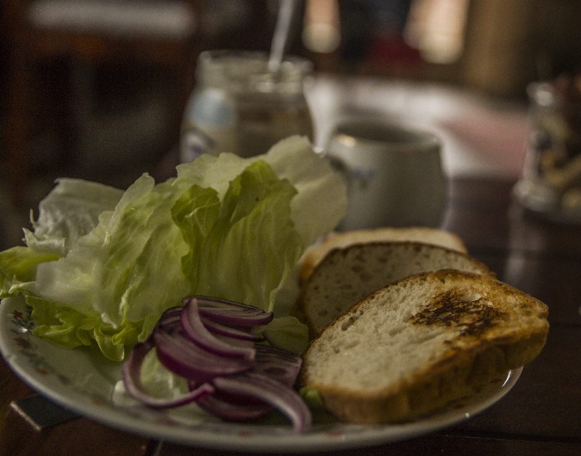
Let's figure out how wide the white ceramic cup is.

From the image, the width of the white ceramic cup is estimated at 8.8 cm.

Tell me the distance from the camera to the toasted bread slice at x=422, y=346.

From the lens, the toasted bread slice at x=422, y=346 is about 38.8 cm away.

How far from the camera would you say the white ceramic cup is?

The white ceramic cup has a depth from the camera of 59.1 cm.

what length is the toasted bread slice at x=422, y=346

Tip to tip, the toasted bread slice at x=422, y=346 measures about 11.2 cm.

